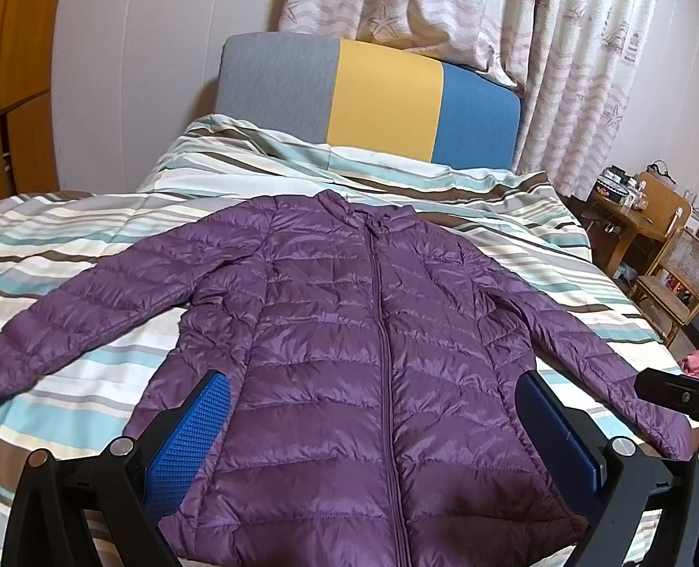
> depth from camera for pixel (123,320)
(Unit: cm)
Roughly 31.5 centimetres.
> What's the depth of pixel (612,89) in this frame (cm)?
Its depth is about 114.6 centimetres.
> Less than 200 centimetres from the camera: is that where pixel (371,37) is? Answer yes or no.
yes
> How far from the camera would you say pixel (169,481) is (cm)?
That's 6.9 centimetres.
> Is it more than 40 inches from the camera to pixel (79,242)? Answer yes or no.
no
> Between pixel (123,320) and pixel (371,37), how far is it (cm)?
I'd say 126.2 centimetres.
